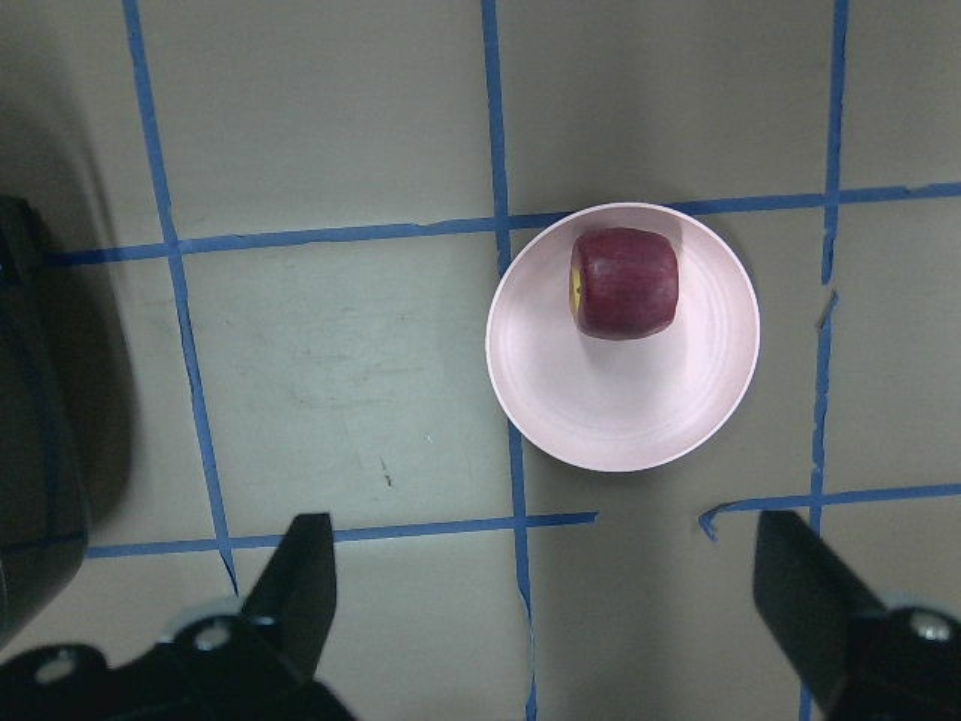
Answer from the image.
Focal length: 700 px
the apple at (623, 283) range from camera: 0.440 m
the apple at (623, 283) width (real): 0.072 m
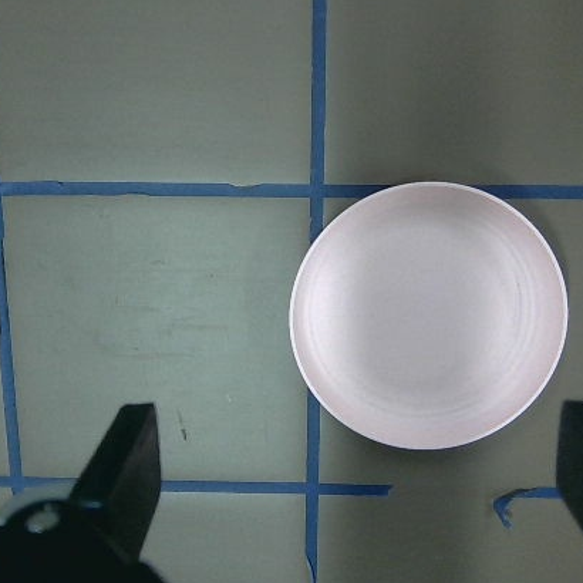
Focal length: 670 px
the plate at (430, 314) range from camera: 0.497 m
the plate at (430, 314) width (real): 0.198 m
